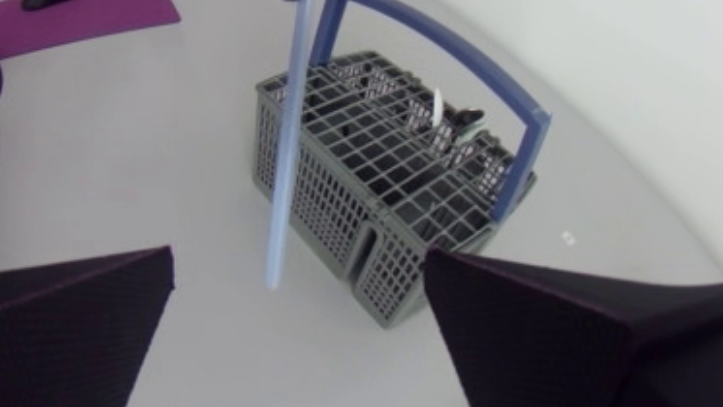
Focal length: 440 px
Between the point at (x=388, y=245) and the point at (x=301, y=280), the nearer to the camera turns out to be the point at (x=388, y=245).
The estimated depth of the point at (x=506, y=270) from the camera is 8.0 cm.
The Euclidean distance from the point at (x=270, y=386) to the point at (x=235, y=373) measures 2.9 cm.
